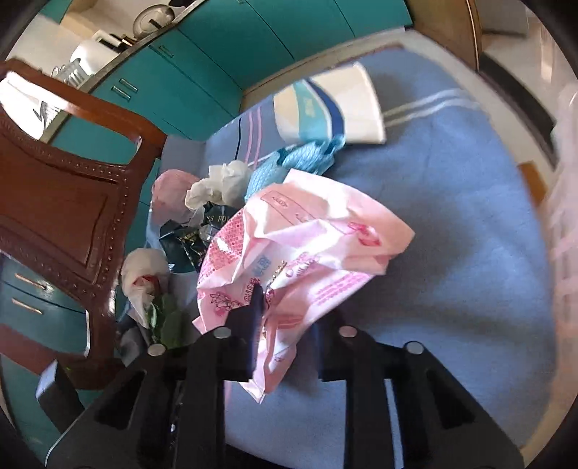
For this image, determine the depth of the point at <278, 153>. (Unit: metres) 0.17
Guess how far the point at <362, 235> is from the lens. (Unit: metres) 0.09
What's the depth of the point at <165, 182> in this frame in metres? 0.24
camera to the point at <284, 62> distance pls
(Unit: metres) 1.13
Is it the point at <221, 91> or the point at <406, 244> that's closer to the camera? point at <406, 244>
Give the depth of the point at <254, 270> relative to the camera. (Unit: metres) 0.12
What distance is there between the point at <278, 153> and the point at <254, 270> in metres? 0.10
